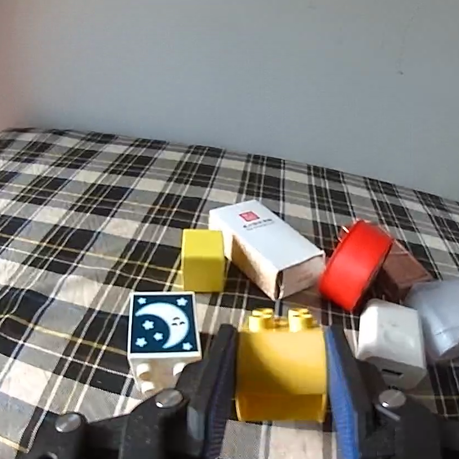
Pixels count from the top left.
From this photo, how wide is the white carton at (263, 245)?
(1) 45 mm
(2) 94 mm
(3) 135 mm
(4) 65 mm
1
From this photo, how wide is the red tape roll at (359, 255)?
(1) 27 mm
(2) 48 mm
1
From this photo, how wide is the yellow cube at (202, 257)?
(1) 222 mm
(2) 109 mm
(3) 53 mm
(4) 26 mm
4
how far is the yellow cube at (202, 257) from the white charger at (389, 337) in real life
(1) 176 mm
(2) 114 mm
2
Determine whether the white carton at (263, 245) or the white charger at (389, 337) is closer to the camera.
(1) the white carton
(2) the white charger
2
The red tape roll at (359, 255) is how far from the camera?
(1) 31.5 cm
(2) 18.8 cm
2
